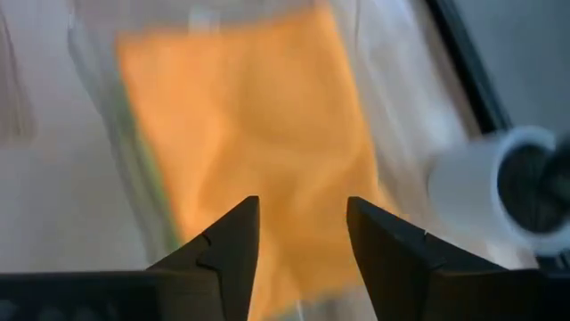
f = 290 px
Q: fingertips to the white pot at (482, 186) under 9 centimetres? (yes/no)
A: No
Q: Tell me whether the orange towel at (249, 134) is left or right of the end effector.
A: Relative to the gripper, the orange towel at (249, 134) is on the left.
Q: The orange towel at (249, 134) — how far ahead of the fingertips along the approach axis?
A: In the gripper's forward direction, the gap from the tips to the orange towel at (249, 134) measures 11.0 centimetres.
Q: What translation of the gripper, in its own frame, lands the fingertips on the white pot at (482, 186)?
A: Using the gripper's own axes, the move from the fingertips to the white pot at (482, 186) is 15.4 centimetres right, 5.0 centimetres down and 12.1 centimetres forward.
